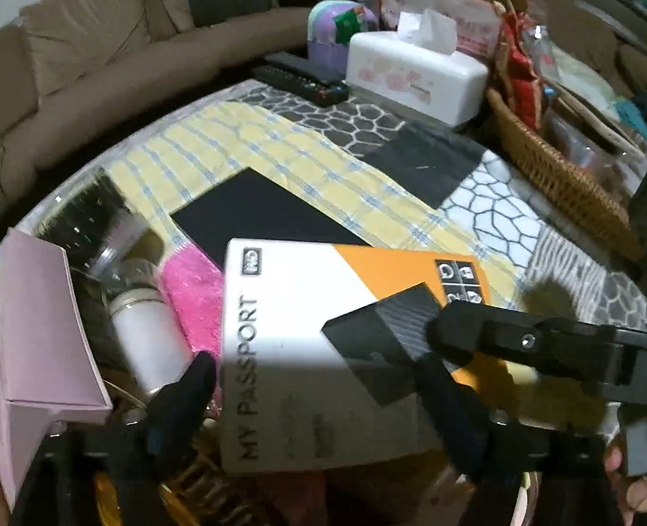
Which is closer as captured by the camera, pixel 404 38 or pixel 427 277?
pixel 427 277

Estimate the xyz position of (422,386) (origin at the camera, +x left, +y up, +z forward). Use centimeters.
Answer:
(-3.5, -4.2, 9.4)

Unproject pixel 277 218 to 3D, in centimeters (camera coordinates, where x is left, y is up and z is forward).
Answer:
(3.4, 3.4, 22.1)

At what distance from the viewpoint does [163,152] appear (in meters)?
0.29

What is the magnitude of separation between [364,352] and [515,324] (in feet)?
0.20

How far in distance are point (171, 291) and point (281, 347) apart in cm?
10.5

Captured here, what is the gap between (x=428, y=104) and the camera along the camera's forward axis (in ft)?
0.97

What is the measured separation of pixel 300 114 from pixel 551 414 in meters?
0.40

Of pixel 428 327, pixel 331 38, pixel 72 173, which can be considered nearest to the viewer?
pixel 428 327

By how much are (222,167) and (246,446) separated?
0.25 m

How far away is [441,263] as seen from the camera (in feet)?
0.50

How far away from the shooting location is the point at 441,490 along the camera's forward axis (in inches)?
4.83

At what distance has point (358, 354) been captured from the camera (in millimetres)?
116

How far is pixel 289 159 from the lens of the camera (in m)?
0.28

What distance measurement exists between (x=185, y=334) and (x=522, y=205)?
32.0 cm

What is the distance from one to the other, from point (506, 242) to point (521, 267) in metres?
0.03

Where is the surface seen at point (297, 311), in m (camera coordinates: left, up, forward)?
(0.011, -0.020, 0.121)

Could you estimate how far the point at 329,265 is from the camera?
136 mm

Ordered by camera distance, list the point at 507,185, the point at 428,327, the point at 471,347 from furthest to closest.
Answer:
the point at 507,185
the point at 428,327
the point at 471,347

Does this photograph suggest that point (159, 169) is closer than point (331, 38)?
Yes

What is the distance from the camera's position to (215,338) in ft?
0.51

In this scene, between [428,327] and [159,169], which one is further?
[159,169]

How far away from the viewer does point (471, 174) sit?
0.28 metres
